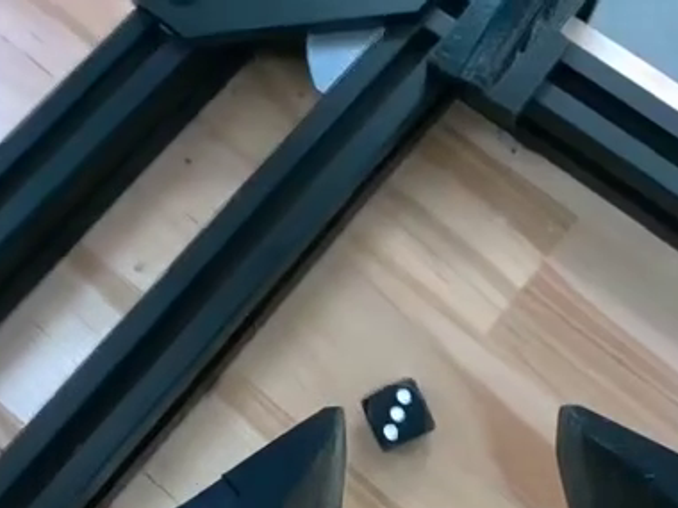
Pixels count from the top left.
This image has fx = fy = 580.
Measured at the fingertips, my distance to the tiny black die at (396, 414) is 2.4 cm.
